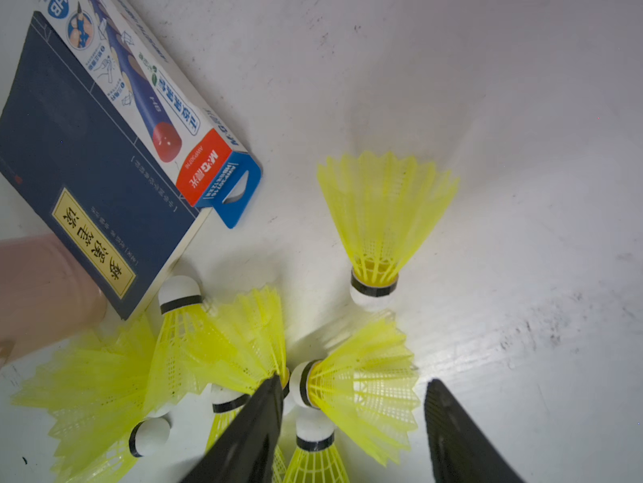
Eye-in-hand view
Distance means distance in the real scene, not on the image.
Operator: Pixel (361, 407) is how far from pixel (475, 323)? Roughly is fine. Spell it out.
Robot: Three inches
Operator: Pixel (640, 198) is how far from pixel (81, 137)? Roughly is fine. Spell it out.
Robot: Fourteen inches
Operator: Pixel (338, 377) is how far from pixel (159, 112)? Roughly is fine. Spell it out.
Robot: Seven inches
